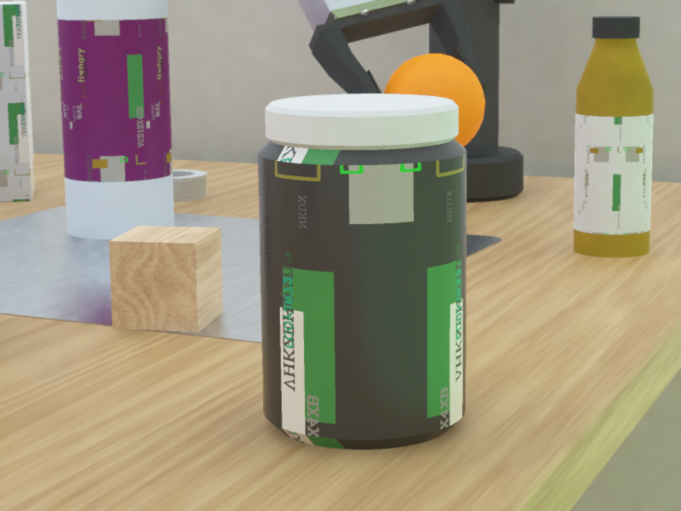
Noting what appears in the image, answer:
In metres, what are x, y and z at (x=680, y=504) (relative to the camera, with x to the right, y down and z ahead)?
(0.305, 0.223, 1.402)

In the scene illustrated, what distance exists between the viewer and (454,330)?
0.63 metres

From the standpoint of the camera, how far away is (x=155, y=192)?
3.568 feet

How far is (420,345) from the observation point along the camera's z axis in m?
0.61

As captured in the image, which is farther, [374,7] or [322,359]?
[374,7]

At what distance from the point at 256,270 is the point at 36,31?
2.288ft

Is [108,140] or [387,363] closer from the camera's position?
[387,363]

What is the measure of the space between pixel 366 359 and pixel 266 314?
4.9 cm

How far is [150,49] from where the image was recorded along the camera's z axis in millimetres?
1068

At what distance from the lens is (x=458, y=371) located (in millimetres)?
633

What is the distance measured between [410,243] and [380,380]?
5.5 cm

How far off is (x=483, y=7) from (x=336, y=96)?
0.59m

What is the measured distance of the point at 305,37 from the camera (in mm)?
1462

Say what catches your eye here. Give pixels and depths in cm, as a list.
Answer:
- bottle (613, 145): 98.6 cm

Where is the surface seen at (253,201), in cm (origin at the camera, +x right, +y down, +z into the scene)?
(-6.9, -4.3, 124.4)

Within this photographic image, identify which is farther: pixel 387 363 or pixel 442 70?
pixel 442 70

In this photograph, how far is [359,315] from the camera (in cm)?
60.4

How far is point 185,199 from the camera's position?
4.090 ft
